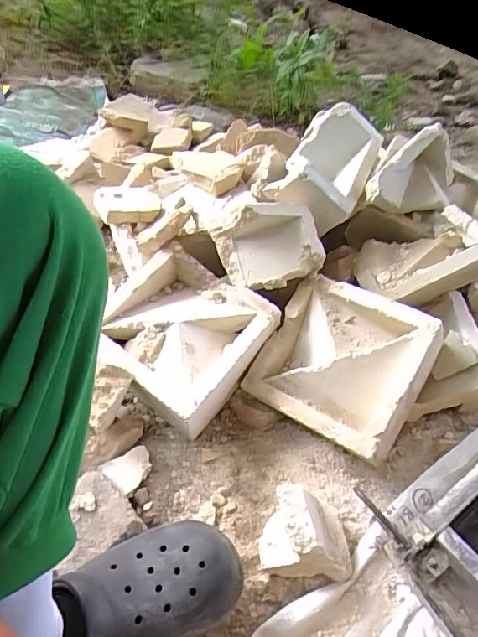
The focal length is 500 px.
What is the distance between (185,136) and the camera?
104.6 cm

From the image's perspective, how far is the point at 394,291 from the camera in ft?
2.310

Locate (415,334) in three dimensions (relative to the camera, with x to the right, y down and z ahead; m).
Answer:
(0.223, 0.021, 0.629)

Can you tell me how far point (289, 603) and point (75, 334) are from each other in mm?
409

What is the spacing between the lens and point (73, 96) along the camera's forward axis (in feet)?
4.060

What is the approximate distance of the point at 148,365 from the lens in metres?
0.655

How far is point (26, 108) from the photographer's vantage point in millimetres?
1198

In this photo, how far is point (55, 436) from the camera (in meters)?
0.327

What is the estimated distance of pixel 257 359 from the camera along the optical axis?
689 mm

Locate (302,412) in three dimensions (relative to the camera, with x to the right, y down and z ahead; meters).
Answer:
(0.082, 0.122, 0.644)

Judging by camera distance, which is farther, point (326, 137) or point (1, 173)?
point (326, 137)

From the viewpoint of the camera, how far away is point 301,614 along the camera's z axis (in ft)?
1.739

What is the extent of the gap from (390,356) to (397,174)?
0.938ft

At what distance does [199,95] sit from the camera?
1174 millimetres

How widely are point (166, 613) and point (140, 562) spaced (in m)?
0.054

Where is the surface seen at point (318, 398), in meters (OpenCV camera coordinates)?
(0.106, 0.107, 0.670)

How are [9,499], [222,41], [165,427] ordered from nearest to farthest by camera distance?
1. [9,499]
2. [165,427]
3. [222,41]

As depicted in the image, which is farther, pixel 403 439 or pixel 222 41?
pixel 222 41

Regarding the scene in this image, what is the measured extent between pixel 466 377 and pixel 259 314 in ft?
0.963

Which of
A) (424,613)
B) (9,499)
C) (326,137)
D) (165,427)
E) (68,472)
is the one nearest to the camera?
(9,499)

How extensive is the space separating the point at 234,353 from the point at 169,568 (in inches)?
10.31

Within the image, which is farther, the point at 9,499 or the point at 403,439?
the point at 403,439

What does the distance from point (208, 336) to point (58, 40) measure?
1.105 meters
